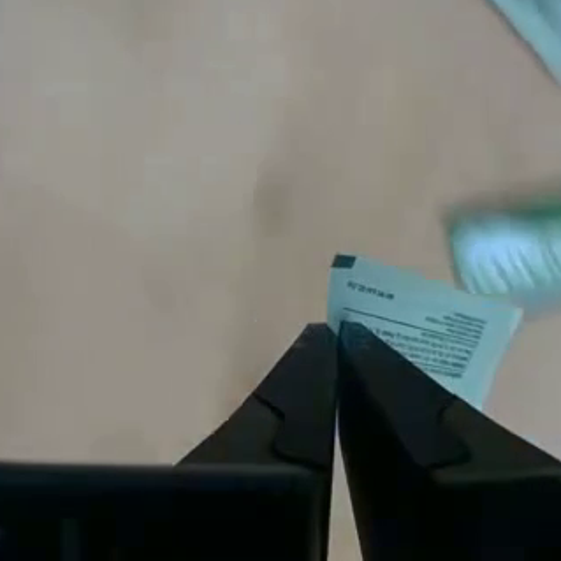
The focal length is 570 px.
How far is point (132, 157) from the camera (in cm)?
20.4
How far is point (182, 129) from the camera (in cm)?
20.4
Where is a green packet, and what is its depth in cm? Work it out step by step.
Position in the image: (524, 255)
Edge pixels: (510, 196), (534, 310)
Apparent span = sqrt((534 - 510)^2 + (310 - 196)^2) = 116 px
Physical span ≈ 4.3 cm
Distance = focal length * physical span / apparent span = 570 * 4.3 / 116 = 21.1 cm
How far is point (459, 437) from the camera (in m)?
0.063
